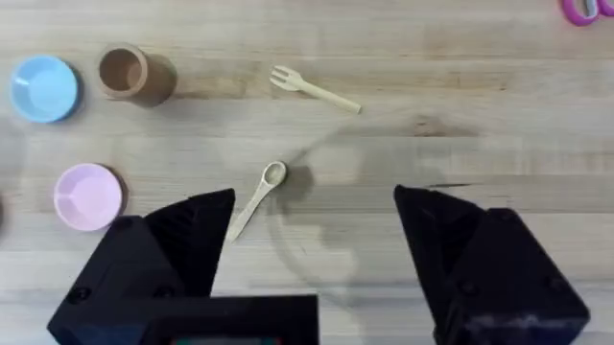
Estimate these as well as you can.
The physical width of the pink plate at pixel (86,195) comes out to 85 millimeters.
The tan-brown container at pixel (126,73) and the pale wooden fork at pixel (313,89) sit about 217 millimeters from each other.
